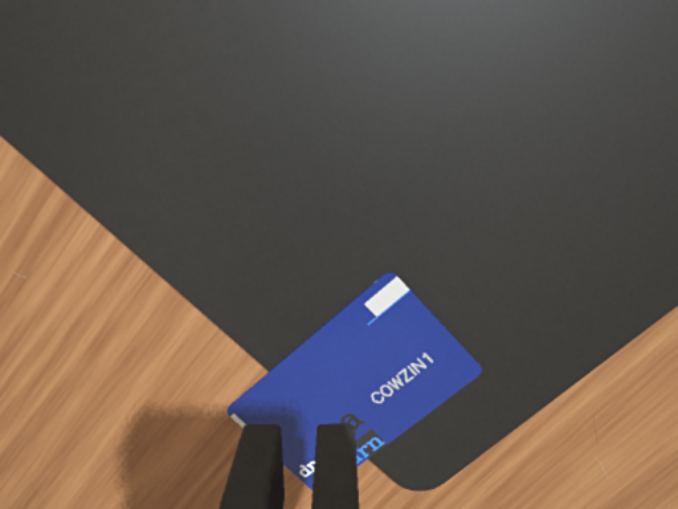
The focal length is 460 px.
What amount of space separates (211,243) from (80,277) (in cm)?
5.1

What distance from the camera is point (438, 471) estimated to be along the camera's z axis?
7.39 inches

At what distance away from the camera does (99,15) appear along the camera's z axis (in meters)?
0.145

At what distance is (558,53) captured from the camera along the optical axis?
0.476 feet

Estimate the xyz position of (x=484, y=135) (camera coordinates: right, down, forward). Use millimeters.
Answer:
(48, -39, 152)

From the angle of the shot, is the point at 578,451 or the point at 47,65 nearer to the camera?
the point at 47,65

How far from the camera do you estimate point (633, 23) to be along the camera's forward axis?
14.2 cm

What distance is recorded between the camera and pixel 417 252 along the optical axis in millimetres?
163

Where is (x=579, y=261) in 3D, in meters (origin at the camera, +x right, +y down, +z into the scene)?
(0.084, 0.003, 0.163)

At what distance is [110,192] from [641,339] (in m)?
0.198

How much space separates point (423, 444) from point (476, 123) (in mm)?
123

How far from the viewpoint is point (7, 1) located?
14.4 cm

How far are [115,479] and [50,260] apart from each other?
0.096m

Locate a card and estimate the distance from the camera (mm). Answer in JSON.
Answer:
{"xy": [360, 377], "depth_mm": 176}

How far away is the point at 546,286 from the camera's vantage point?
0.166 meters

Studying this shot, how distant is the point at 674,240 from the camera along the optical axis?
0.160 metres

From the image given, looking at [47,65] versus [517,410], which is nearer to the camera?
[47,65]

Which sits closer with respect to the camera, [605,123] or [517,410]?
[605,123]
